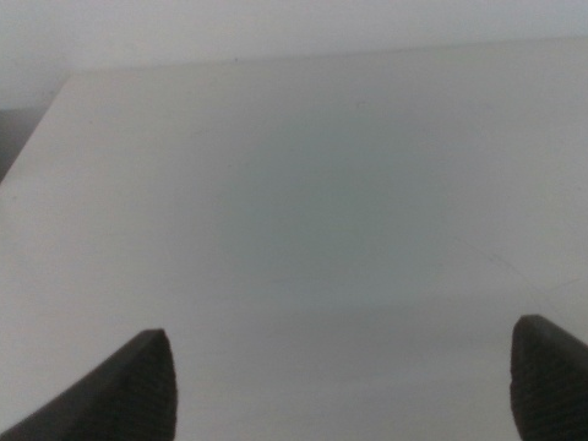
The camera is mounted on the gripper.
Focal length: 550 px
- Looking at this photo, what's the depth of point [235, 110]?
- The camera sees point [235, 110] at a depth of 0.530 metres.
- What's nearer the camera in this picture, point [270, 80] or point [506, 208]?
- In this photo, of point [270, 80] and point [506, 208], the one closer to the camera is point [506, 208].
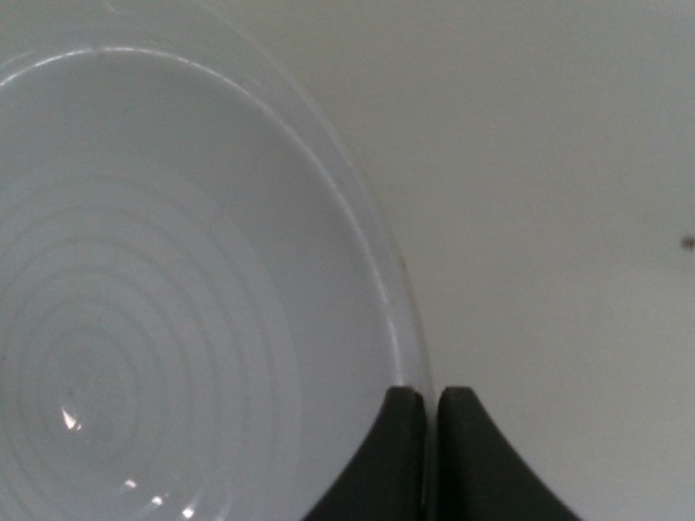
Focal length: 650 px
- Looking at this photo, what's the depth of point [613, 423]?
- The camera sees point [613, 423] at a depth of 0.150 metres.
- What's nearer the camera in this picture, point [31, 452] or point [694, 181]?
- In this photo, of point [31, 452] and point [694, 181], the one closer to the camera is point [694, 181].
